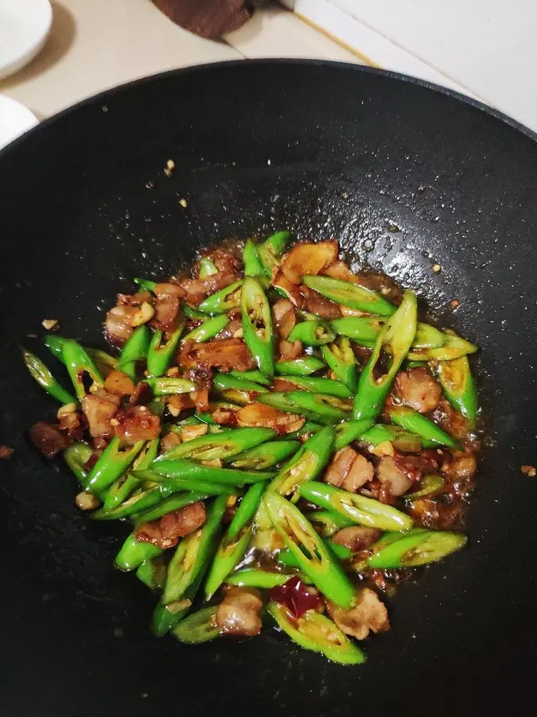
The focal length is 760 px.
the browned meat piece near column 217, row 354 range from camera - 348 mm.
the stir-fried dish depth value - 331 mm.
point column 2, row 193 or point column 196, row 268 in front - Point column 2, row 193.
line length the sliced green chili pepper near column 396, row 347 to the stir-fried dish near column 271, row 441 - 73 mm.
